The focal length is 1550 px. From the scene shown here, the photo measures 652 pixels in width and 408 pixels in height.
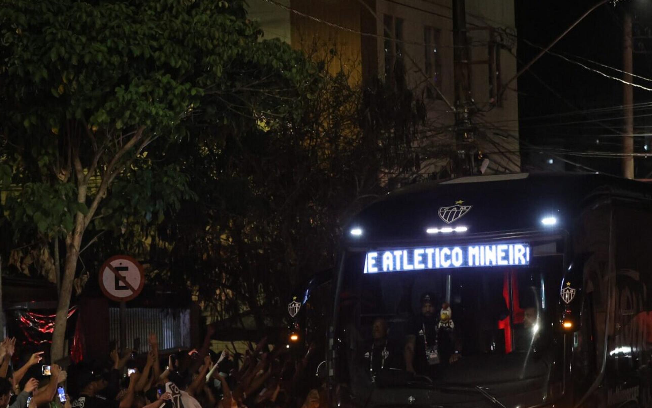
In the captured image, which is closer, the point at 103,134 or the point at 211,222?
the point at 103,134

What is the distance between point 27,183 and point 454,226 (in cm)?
1011

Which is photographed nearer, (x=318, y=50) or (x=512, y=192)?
(x=512, y=192)

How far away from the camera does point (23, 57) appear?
22.3 m

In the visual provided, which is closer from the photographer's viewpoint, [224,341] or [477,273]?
[477,273]

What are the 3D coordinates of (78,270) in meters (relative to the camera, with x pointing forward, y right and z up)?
(29.45, -4.71, -1.27)

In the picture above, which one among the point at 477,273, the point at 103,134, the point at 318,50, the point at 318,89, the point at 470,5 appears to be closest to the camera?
the point at 477,273

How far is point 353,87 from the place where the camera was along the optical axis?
1387 inches

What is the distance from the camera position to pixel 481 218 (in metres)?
16.0

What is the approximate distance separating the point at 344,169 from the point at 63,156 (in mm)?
7507

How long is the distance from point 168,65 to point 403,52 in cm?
1959

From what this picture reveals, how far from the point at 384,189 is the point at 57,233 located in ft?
31.6

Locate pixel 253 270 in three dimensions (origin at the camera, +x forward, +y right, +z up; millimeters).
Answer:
(30736, -1435, -1329)

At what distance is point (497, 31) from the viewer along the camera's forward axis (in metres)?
38.7

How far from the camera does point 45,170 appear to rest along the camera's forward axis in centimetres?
2404

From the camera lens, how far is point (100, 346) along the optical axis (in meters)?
28.3

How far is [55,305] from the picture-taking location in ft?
91.2

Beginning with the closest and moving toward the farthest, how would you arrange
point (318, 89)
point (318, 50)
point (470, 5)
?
point (318, 89) < point (318, 50) < point (470, 5)

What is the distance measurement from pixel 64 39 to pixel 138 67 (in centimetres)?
114

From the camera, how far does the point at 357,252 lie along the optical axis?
53.8ft

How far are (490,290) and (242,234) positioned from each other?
14.9 m

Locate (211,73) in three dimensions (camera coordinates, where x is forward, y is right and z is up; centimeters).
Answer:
(2302, -170, 193)

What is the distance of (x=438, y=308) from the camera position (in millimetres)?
15795
